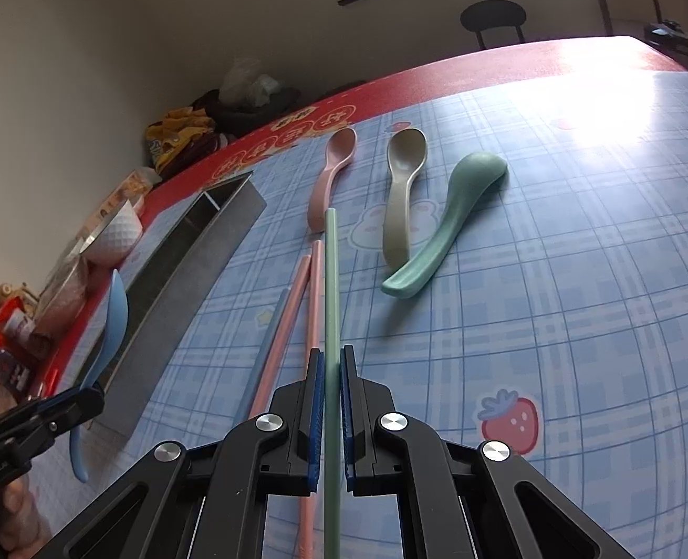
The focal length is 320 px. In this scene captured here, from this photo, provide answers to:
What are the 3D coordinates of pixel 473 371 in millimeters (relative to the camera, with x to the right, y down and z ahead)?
(58, 41, 133)

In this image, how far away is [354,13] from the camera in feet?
2.966

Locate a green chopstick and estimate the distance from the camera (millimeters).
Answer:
[331, 291], 150 millimeters

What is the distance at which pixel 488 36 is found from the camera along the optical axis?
84.1 centimetres

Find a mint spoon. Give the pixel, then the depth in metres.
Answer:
(447, 223), 0.187 metres

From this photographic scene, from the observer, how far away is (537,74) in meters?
0.290

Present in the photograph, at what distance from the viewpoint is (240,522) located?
0.045 m

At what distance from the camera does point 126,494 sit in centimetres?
4.7

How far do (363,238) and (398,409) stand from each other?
12.6 cm

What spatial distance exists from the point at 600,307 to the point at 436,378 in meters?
0.088

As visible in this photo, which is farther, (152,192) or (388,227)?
(152,192)

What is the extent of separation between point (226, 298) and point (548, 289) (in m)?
0.231

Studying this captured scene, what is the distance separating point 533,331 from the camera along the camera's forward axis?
130 millimetres

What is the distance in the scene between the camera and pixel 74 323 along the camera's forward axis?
45.6 cm

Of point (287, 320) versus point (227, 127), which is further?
point (227, 127)

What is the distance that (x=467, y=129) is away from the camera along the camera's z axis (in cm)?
26.7

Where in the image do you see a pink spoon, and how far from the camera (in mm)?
(330, 170), 282 mm

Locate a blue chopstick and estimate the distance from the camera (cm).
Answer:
(264, 344), 19.9 cm

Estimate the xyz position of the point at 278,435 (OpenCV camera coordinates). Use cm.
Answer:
(-1.6, 3.9, 7.4)

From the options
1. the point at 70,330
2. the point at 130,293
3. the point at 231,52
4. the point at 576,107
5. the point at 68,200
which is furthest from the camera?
the point at 231,52

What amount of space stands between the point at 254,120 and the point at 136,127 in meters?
0.465

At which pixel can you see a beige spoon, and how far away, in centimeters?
(401, 180), 22.3 centimeters
